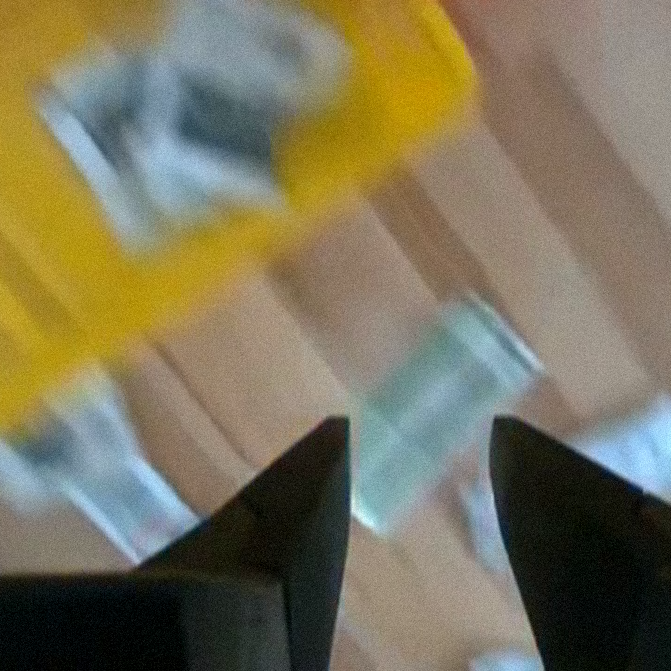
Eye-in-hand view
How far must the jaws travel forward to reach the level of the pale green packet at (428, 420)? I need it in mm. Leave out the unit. 92
